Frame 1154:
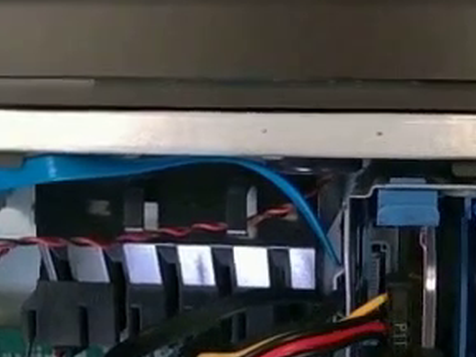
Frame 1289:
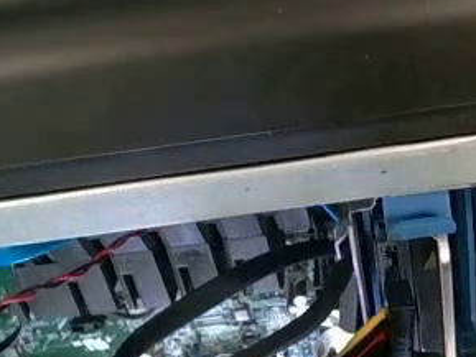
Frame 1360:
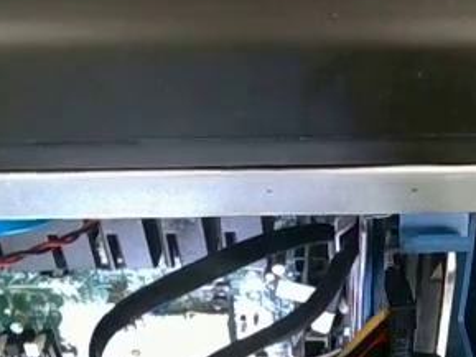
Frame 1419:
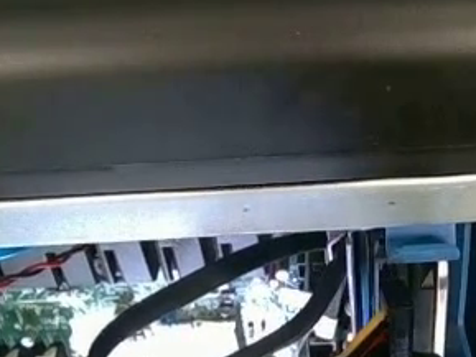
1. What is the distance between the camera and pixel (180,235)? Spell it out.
One hundred thirty-four millimetres
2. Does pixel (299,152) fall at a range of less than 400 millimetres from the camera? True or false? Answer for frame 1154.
True
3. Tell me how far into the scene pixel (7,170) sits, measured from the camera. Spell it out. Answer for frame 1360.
One hundred thirty-four millimetres
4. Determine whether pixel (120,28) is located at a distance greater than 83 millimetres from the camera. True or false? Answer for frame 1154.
True
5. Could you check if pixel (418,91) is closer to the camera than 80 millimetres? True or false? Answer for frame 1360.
False
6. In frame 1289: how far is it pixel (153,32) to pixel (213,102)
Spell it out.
Seventeen millimetres
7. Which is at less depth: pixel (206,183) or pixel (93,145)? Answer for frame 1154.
Pixel (93,145)
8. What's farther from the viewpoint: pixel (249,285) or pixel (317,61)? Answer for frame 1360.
Pixel (249,285)
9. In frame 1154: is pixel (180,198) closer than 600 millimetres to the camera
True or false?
True
